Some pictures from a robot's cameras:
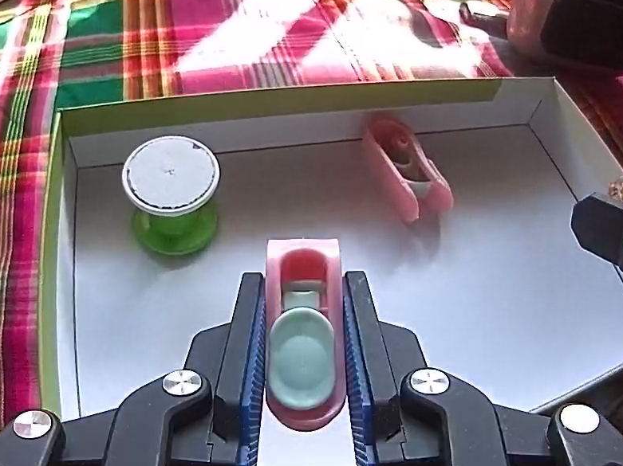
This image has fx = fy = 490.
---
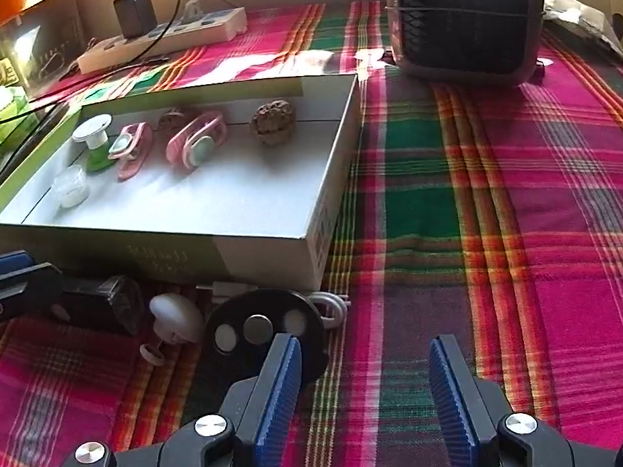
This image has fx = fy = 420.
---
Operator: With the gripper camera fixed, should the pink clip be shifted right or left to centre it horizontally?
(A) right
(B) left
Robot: (A)
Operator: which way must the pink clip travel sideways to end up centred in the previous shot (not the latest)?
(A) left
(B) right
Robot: (A)
